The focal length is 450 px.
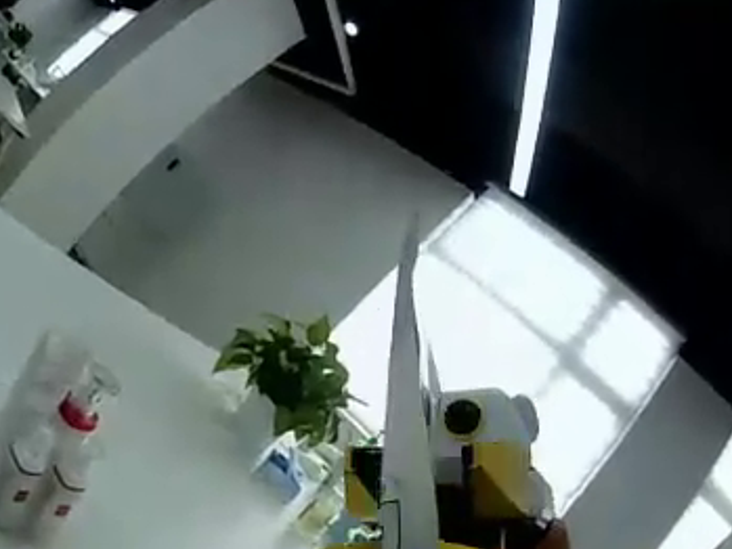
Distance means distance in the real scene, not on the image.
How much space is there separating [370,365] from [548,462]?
1.20 meters

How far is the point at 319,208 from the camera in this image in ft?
10.09

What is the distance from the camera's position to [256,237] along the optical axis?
3035mm

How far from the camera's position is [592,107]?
208.2 cm

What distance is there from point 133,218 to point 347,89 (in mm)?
1992

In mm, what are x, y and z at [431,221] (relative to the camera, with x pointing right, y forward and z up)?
(430, 2939, 362)

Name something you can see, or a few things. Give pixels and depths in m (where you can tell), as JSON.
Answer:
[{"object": "thin clear sheet", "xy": [405, 413]}, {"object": "potted green plant", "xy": [290, 371], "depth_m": 1.067}]

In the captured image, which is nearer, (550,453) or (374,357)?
(550,453)

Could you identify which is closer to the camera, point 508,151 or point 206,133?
point 508,151

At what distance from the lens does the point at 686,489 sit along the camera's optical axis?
1947mm

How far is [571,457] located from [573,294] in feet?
3.38

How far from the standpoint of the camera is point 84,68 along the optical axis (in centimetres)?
220.2

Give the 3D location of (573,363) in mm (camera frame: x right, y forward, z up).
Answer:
(1250, 2426, -514)

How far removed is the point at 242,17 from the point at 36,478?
2872mm

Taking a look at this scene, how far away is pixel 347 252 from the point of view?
9.529ft

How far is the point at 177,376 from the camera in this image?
1.04m

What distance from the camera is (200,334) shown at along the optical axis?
9.183ft

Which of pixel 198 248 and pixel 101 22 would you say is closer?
pixel 198 248
